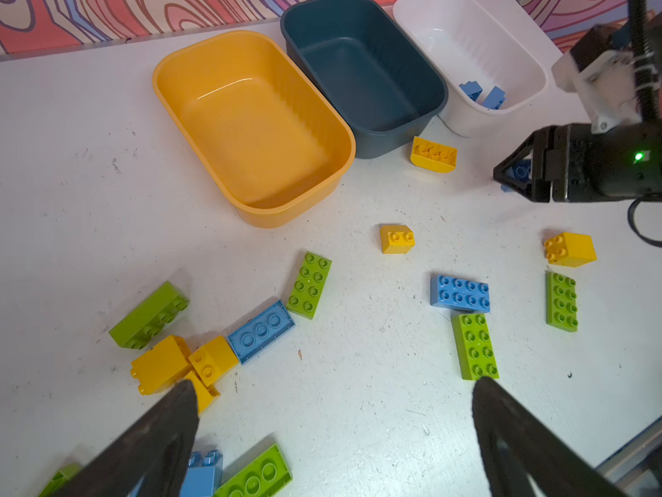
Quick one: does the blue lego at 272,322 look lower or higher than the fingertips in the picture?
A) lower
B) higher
B
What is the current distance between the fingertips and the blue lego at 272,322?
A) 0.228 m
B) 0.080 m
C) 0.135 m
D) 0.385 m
A
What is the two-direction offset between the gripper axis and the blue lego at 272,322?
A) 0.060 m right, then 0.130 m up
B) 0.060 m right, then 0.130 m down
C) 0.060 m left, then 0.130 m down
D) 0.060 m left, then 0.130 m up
C
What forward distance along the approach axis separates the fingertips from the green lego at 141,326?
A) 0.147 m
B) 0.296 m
A
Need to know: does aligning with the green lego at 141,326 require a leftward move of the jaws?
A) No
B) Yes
B
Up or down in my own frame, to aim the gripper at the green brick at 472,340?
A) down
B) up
A
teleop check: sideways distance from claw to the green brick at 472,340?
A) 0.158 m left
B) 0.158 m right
B
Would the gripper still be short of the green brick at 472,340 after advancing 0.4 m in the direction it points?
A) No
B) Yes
A
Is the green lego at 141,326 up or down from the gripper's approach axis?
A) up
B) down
B
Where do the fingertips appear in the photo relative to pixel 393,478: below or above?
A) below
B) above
B
